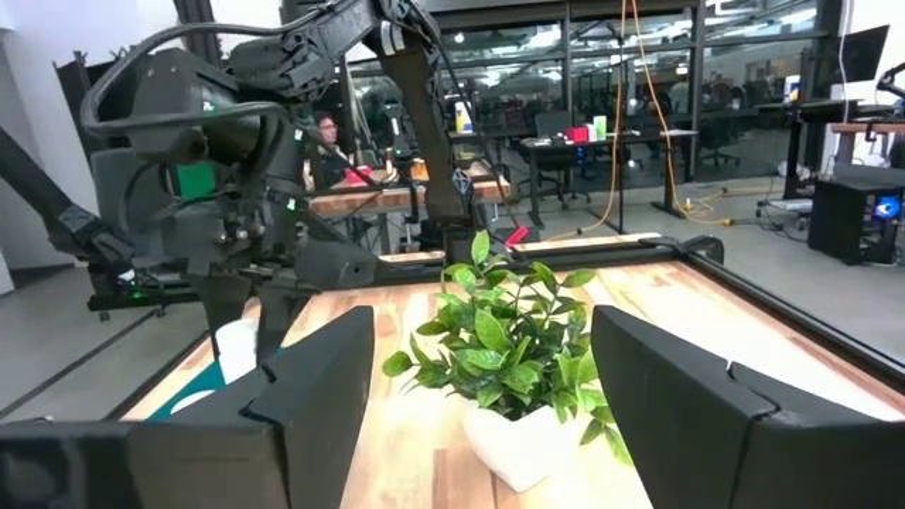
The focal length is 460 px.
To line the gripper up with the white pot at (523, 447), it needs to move 0.041 m to the right.
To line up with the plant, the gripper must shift right.
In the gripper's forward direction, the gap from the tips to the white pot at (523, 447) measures 0.160 m.
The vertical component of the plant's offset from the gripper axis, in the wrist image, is 0.117 m down.
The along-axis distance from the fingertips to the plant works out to 0.160 m.
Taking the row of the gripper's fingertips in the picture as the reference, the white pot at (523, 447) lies below it.
